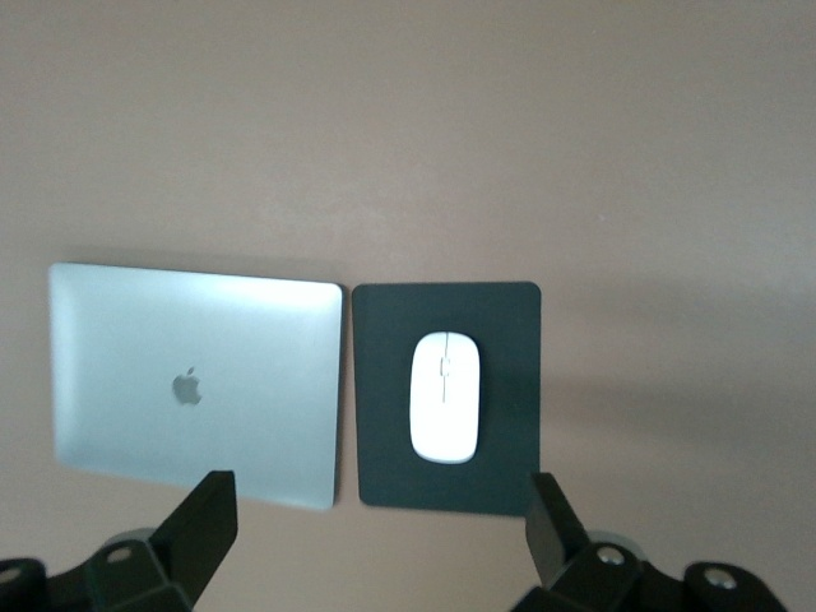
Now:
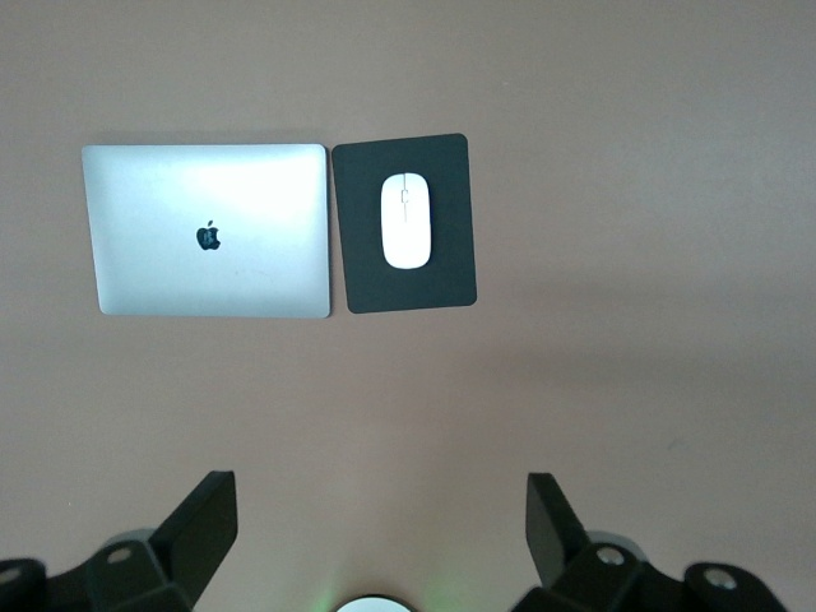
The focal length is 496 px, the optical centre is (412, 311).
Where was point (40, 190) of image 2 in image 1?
[2, 310]
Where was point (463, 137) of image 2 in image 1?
[535, 286]
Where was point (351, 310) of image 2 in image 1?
[363, 502]
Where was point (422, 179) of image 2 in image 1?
[472, 342]
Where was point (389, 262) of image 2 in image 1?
[417, 450]
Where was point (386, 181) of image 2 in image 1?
[422, 341]
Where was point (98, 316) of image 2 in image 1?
[53, 466]
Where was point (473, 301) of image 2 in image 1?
hidden
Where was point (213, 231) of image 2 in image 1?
[193, 381]
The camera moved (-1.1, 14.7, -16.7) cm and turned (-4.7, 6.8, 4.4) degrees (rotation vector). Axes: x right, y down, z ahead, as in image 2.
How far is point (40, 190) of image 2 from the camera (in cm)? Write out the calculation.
Same point in image 1: (2, 310)
Lens distortion: small
Corrected for the turn = (2, 310) rotated by (4.7, -6.8, -4.4) degrees = (-109, 304)
Shift in x = -109 - 40 = -149 px
Pixels from centre = -109 - 412 = -521 px
Depth = (focal length · move right - pixels from centre · move ahead) / shift = (496 · (-1.1) - (-521) · (-16.7)) / (-149) = (-545.6 - 8700.7) / (-149) = -9246.3 / (-149) = 62.1 cm
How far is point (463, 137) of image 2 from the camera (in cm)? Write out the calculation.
Same point in image 1: (535, 286)
Lens distortion: small
Corrected for the turn = (535, 286) rotated by (4.7, -6.8, -4.4) degrees = (471, 239)
Shift in y = 239 - 137 = 102 px
Pixels from centre = 239 - 311 = -72 px
Depth = (focal length · move down - pixels from centre · move ahead) / shift = (496 · 14.7 - (-72) · (-16.7)) / 102 = (7291.2 - 1202.4) / 102 = 6088.8 / 102 = 59.7 cm
